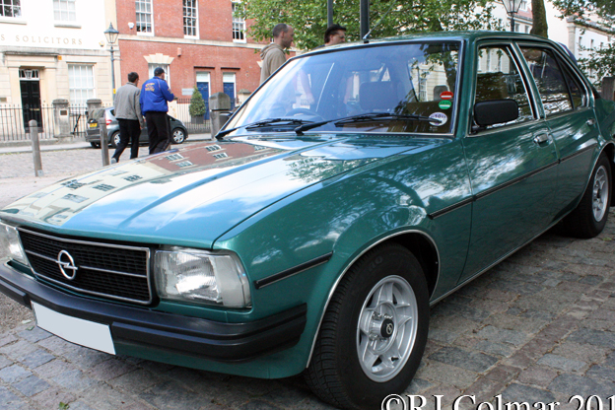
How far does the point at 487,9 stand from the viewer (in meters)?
20.4

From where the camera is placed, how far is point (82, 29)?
83.0 feet

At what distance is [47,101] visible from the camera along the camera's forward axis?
25.2 meters

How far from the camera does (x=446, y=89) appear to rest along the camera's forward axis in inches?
123

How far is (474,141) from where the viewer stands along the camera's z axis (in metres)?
3.06

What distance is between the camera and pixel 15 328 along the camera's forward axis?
348 cm

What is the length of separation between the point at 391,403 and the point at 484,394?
0.43m

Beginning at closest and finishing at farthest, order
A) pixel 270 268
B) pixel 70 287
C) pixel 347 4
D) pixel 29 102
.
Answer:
pixel 270 268 < pixel 70 287 < pixel 347 4 < pixel 29 102

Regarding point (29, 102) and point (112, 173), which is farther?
point (29, 102)

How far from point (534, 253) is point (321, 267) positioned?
3090 mm

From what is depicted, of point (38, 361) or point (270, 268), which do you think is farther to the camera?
point (38, 361)

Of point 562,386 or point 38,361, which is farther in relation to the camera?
point 38,361

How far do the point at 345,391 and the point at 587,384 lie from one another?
1193mm

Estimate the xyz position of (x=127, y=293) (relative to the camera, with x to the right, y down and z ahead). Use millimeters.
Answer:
(-693, 340, 2155)

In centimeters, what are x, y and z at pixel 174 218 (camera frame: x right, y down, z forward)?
(-50, 5, 211)

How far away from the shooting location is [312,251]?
2069 millimetres

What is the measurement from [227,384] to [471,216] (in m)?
1.49

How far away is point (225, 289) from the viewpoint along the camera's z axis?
6.39ft

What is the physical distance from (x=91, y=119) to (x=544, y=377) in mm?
19679

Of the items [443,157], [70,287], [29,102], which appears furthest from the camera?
[29,102]

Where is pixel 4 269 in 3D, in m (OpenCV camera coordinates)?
(-1.49, 0.32, 2.75)

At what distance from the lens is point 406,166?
2.61 metres

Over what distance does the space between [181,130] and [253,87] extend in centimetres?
1124
